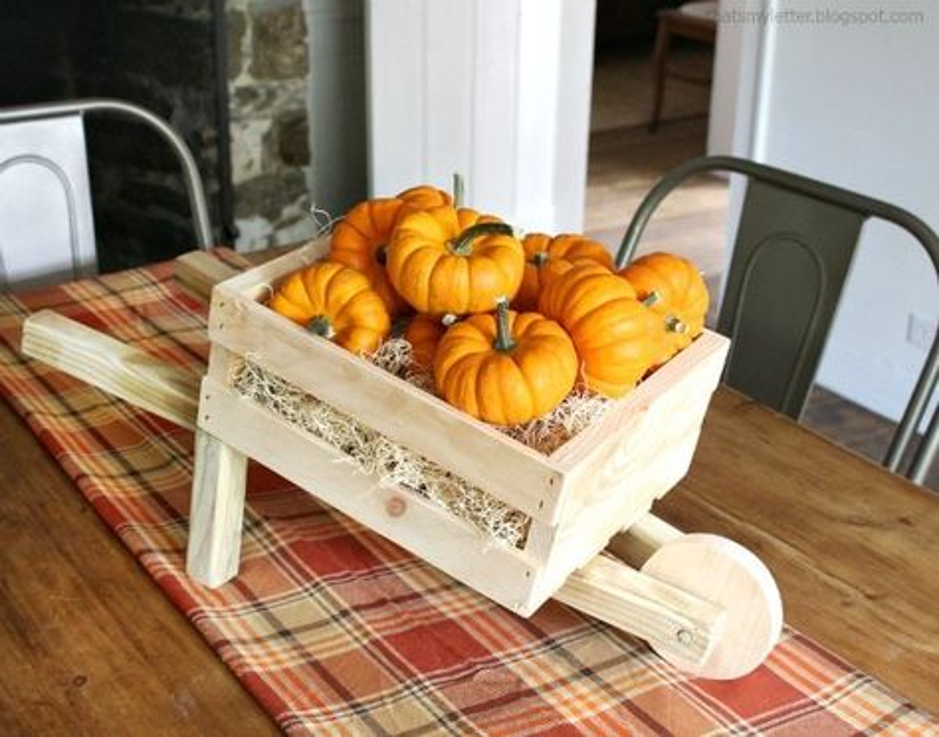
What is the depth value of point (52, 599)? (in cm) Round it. 126 cm
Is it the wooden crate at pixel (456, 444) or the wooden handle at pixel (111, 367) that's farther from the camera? the wooden handle
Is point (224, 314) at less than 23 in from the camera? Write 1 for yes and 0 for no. 0
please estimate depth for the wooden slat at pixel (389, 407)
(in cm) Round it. 114 cm
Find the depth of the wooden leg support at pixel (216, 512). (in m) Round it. 1.26 m
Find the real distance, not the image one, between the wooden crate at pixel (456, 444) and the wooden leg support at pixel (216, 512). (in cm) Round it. 22 cm
